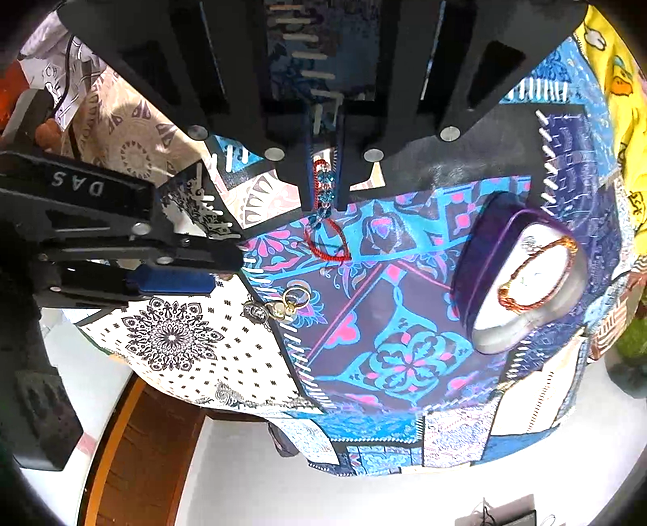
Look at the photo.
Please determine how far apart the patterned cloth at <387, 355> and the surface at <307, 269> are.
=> 92 mm
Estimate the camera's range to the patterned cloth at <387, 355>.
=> 180 mm
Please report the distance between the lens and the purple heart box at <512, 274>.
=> 106 mm
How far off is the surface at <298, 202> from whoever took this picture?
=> 131 mm
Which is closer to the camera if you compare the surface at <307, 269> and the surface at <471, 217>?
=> the surface at <471, 217>
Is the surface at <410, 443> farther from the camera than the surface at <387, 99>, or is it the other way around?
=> the surface at <410, 443>
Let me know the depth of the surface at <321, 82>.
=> 87 mm
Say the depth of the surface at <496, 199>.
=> 107 mm
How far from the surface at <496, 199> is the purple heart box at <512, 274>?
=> 42 mm
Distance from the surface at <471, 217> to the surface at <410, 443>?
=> 558 mm
